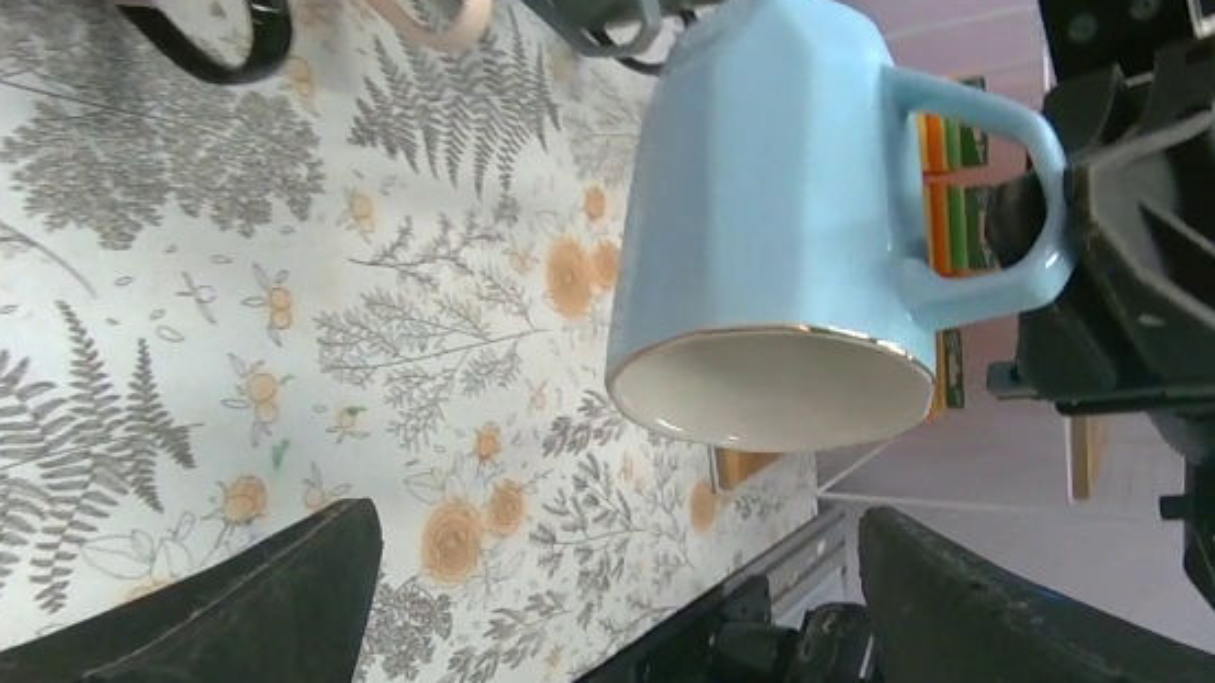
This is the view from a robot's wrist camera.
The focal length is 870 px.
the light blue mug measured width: 10.4 cm
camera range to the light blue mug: 18.3 cm
